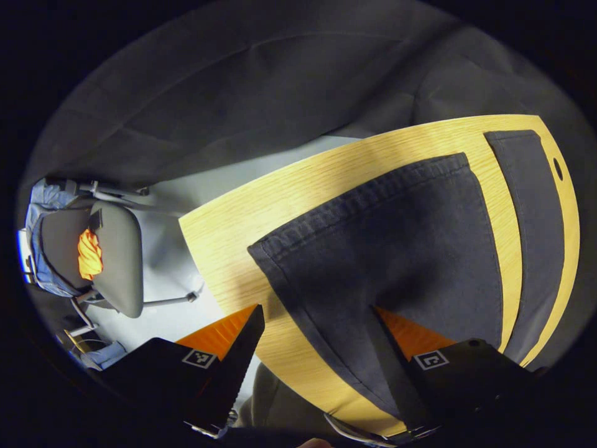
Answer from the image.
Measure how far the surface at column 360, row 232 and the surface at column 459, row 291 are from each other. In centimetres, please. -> 11.5 centimetres
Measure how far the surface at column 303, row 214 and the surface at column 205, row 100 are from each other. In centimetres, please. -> 49.5 centimetres
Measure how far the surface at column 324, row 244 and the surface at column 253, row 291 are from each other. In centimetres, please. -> 6.8 centimetres
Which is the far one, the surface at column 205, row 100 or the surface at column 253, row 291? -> the surface at column 205, row 100
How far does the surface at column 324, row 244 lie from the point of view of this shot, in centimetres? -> 13.1 centimetres
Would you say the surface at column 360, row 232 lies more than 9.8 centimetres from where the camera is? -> yes
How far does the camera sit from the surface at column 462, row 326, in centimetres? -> 12.0 centimetres
